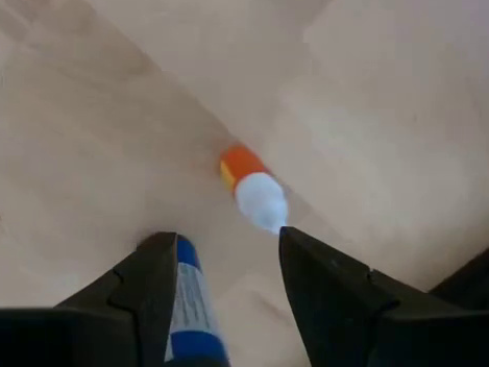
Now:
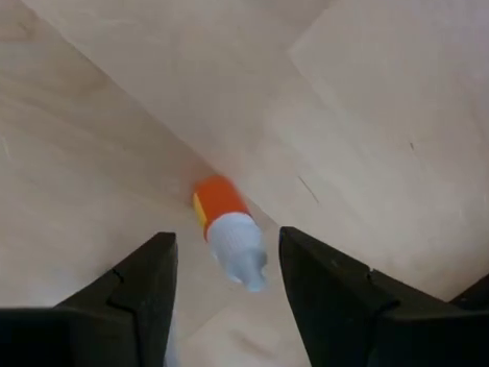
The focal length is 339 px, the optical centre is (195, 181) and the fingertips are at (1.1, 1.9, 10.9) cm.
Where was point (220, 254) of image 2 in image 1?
[248, 210]
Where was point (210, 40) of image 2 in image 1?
[233, 30]
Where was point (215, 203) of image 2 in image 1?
[240, 166]
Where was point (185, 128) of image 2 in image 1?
[213, 104]
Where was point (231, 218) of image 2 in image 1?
[256, 178]
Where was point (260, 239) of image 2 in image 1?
[282, 194]
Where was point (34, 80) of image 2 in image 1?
[91, 65]
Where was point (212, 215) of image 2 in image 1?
[238, 175]
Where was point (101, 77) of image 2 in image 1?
[145, 62]
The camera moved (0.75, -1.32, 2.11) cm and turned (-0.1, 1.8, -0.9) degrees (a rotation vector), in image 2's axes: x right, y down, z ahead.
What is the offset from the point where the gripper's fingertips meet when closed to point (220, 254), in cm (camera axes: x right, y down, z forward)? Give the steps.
Same point in image 1: (248, 210)
Lens distortion: small
Corrected for the turn = (248, 210) rotated by (0.1, -1.8, 0.9) degrees = (237, 210)
Shift in y = 210 - 254 = -44 px
Pixels from centre = 210 - 181 = 29 px
Depth = (focal length * move down - pixels from centre * move ahead) / shift = (339 * (-1.32) - 29 * 2.11) / (-44) = (-447.48 - 61.19) / (-44) = -508.67 / (-44) = 11.6 cm
Right of the camera = (x - centre x) * depth / focal length = (220 - 195) * 11.6 / 339 = 0.9 cm
Down from the camera = (y - centre y) * depth / focal length = (254 - 181) * 11.6 / 339 = 2.5 cm
Offset = (right, down, depth) - fingertips = (0.9, 2.5, 11.6) - (1.1, 1.9, 10.9) = (-0.2, 0.6, 0.7) cm
If I closed now, would that point be between the fingertips? yes
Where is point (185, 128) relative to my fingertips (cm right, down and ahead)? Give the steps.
Same point in image 1: (213, 104)
Lens distortion: small
Corrected for the turn = (213, 104) rotated by (0.1, -1.8, 0.9) degrees = (204, 104)
Shift in y = 104 - 128 = -24 px
Pixels from centre = 104 - 181 = -77 px
Depth = (focal length * move down - pixels from centre * move ahead) / shift = (339 * (-1.32) - (-77) * 2.11) / (-24) = (-447.48 - (-162.47)) / (-24) = -285.01 / (-24) = 11.9 cm
Right of the camera = (x - centre x) * depth / focal length = (185 - 195) * 11.9 / 339 = -0.4 cm
Down from the camera = (y - centre y) * depth / focal length = (128 - 181) * 11.9 / 339 = -1.9 cm
Offset = (right, down, depth) - fingertips = (-0.4, -1.9, 11.9) - (1.1, 1.9, 10.9) = (-1.5, -3.8, 1.0) cm
If I closed now, would that point be between the fingertips? no
